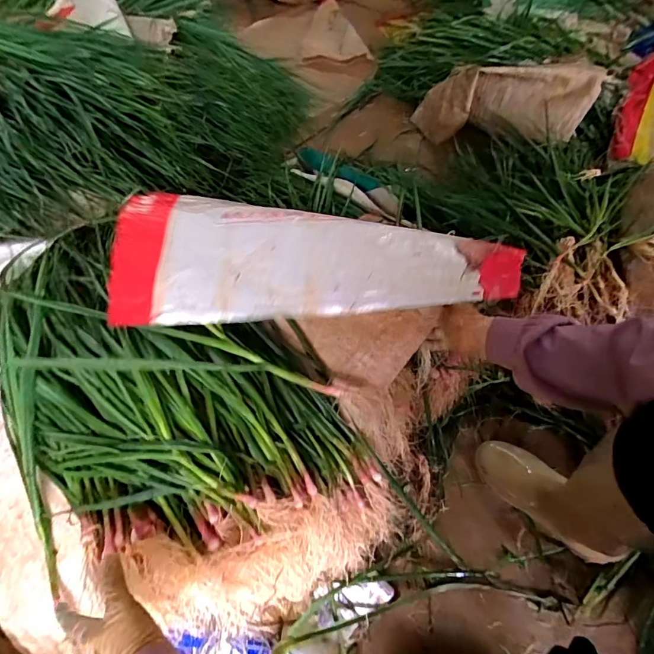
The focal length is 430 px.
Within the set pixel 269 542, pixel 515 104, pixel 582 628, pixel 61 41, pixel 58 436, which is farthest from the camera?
pixel 515 104

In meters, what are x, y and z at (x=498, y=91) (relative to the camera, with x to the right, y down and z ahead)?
(0.460, -0.632, 1.147)

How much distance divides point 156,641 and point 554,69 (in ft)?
4.535

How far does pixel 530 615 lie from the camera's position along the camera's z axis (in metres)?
0.628

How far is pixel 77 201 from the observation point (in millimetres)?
820

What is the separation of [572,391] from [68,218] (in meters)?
0.895

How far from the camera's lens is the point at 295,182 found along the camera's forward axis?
94.4cm

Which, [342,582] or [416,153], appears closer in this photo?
[342,582]

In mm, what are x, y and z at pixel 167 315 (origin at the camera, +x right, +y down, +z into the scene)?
(-220, -16, 589)

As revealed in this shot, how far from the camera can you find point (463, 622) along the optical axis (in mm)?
623

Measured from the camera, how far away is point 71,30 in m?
1.033

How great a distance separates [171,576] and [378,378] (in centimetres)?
35.4

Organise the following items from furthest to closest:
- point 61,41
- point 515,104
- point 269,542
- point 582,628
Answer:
point 515,104
point 61,41
point 582,628
point 269,542

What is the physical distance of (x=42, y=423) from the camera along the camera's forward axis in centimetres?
56.6

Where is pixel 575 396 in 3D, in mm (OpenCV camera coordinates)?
(289, 81, 497)

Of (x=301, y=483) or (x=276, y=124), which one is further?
(x=276, y=124)

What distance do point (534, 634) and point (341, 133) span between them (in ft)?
4.173

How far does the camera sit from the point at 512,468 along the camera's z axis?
695 mm

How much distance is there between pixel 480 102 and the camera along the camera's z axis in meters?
1.163

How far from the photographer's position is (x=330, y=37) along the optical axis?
1.616m

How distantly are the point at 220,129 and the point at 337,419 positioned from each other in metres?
0.834

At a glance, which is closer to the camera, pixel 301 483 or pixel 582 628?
pixel 301 483

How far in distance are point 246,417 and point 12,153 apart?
0.702 meters
